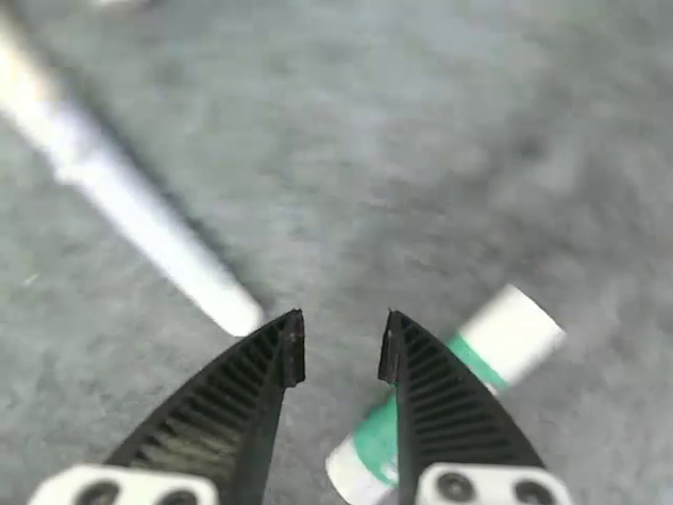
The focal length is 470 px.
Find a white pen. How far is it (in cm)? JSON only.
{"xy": [127, 201], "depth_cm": 14.1}
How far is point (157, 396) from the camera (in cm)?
16.0
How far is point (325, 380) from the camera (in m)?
0.16
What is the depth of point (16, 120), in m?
0.13
